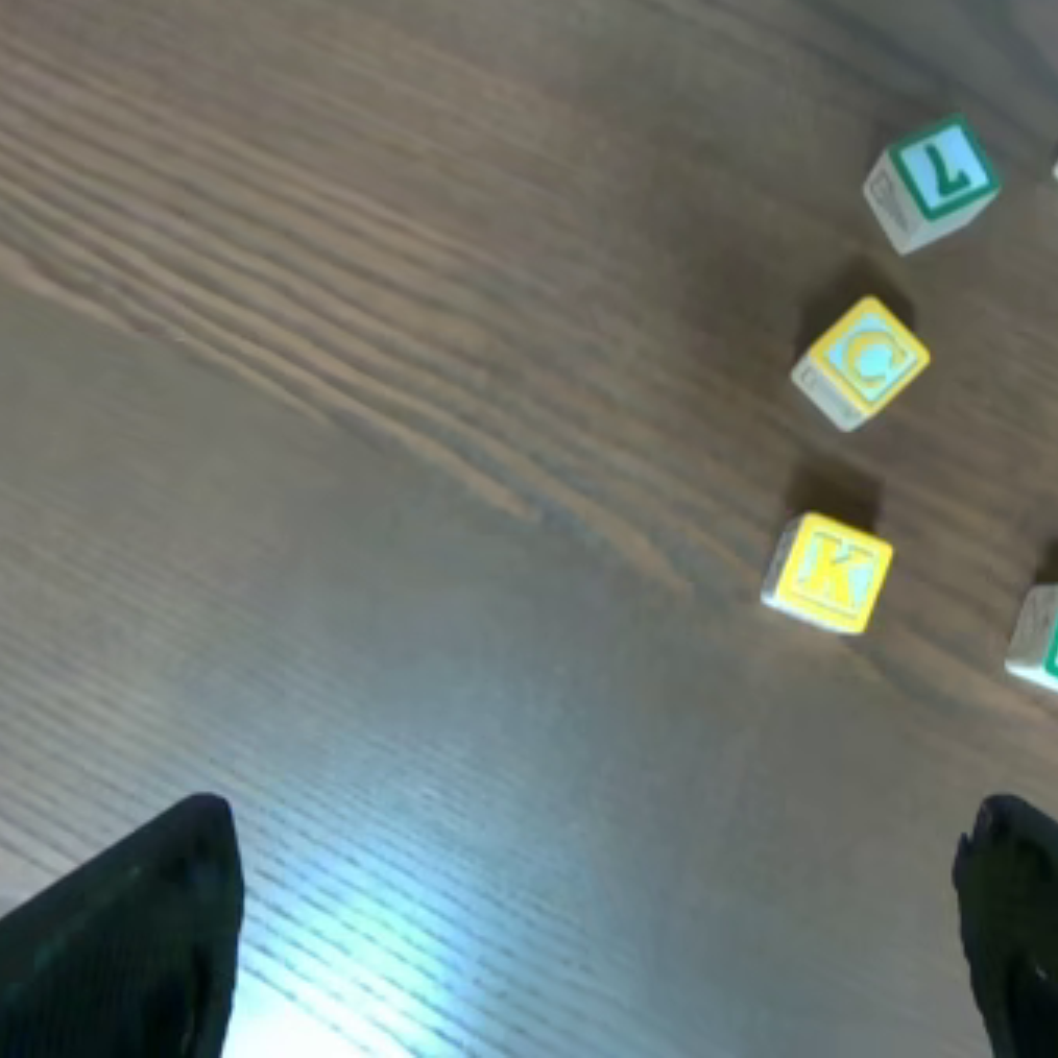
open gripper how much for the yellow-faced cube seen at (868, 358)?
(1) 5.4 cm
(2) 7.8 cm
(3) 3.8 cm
(3) 3.8 cm
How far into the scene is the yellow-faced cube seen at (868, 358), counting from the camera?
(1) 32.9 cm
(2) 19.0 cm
(1) 32.9 cm
